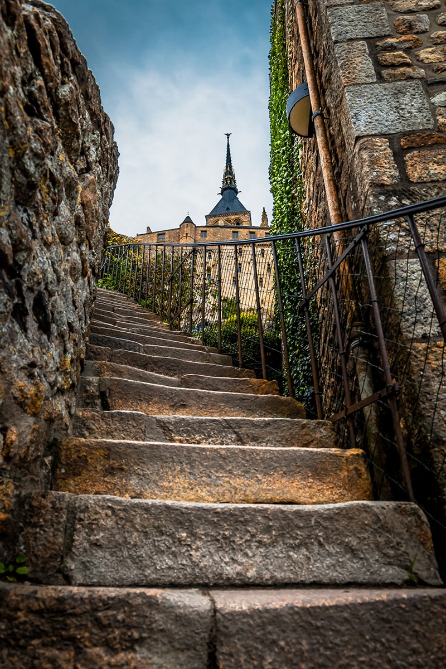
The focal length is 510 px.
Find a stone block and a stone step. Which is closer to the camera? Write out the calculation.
Stone block: pixel (211, 472), depth ≈ 174.3 cm
Stone step: pixel (226, 544), depth ≈ 144.0 cm
Depths: 144.0 < 174.3
Closer: stone step
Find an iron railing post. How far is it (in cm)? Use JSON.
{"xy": [387, 373], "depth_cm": 176.4}
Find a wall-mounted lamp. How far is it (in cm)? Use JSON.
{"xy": [300, 111], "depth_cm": 304.8}
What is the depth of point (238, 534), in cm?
145.9
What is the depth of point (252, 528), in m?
1.474
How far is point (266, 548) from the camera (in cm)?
144.8
